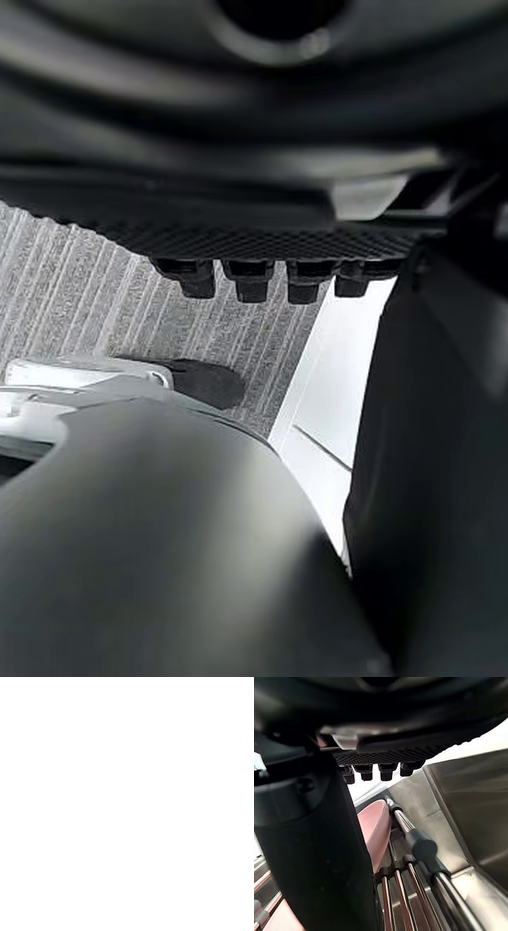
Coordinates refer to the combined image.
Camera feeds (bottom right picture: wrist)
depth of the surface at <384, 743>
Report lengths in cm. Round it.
That's 6cm.

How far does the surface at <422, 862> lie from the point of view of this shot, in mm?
Close to 83mm.

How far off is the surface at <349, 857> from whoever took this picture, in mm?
58mm from the camera.

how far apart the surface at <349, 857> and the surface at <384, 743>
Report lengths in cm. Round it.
About 4cm.

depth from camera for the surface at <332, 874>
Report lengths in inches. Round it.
It's about 2in away.

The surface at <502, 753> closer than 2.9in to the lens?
nope

